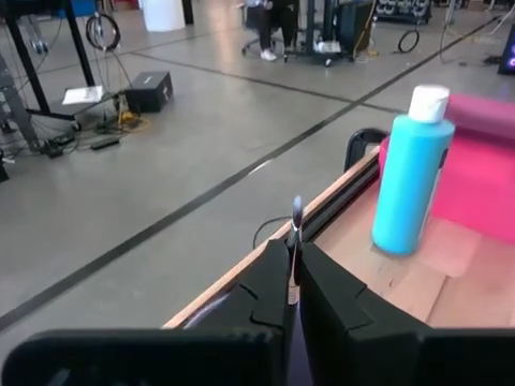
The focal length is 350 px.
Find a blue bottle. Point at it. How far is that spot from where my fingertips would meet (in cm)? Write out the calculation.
Where the fingertips would meet: pixel (291, 256), depth: about 11.0 cm
Blue bottle: pixel (422, 133), depth: about 28.4 cm
Ahead = object depth - fingertip depth = 28.4 - 11.0 = 17.4 cm
Right of the fingertips: about 12.3 cm
Down from the fingertips: about -7.1 cm
Total distance = sqrt(ahead^2 + right^2 + down^2) = sqrt(17.4^2 + 12.3^2 + (-7.1)^2) = 22.5 cm
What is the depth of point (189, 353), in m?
0.035
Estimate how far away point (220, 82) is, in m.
3.531
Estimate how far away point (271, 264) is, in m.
0.088
